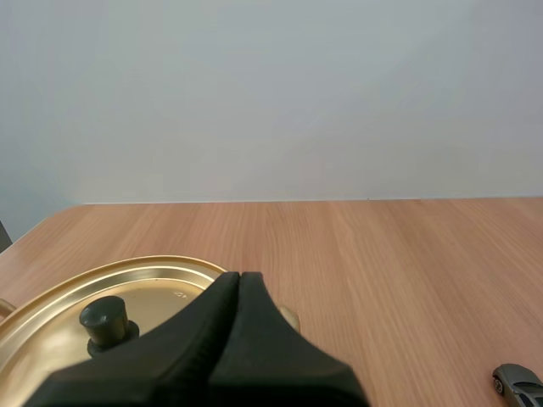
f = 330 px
Of the pot at (183, 270) and the dark knob at (103, 319), the one nearer the lens is the dark knob.
The distance separating the dark knob at (103, 319) and the pot at (183, 270) is roughly 80 mm.
Pixel (135, 227) appears at a camera distance of 445 mm.
The difference in camera distance, pixel (366, 161) minus pixel (338, 62), is 65 mm.
Relative to the camera, pixel (107, 129) sits at a depth of 452 mm.
The z-distance from the camera to pixel (397, 91) is 423 mm.
